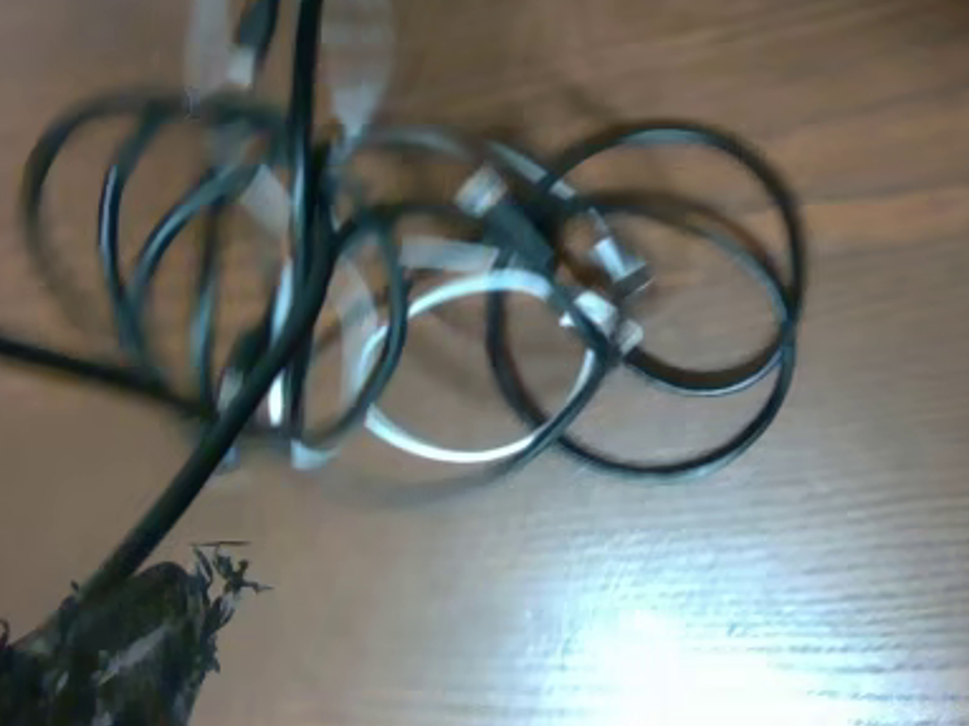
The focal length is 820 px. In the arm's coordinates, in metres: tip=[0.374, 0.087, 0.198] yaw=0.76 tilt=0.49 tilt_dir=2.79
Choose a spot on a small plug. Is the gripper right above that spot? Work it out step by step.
Small plug: at (613, 264)
Spot straight below the gripper: (735, 435)
Gap right in the image ≈ -0.045 m
Gap up in the image ≈ 0.063 m
Image right, in the arm's axes = (cos(yaw), sin(yaw)) = (cos(0.76), sin(0.76)) = (0.725, 0.689)
Image up, in the arm's axes = (-sin(yaw), cos(yaw)) = (-0.689, 0.725)
Move = gap right · image right + gap up · image up = -0.045 · (0.725, 0.689) + 0.063 · (-0.689, 0.725) = (-0.076, 0.015) m
New position = tip + move = (0.374, 0.087) + (-0.076, 0.015) = (0.298, 0.102) m
Length of the move = √((-0.076)² + 0.015²) = 0.077 m
Lined up (within 0.02 m)? 0.077 ≥ 0.02, so no
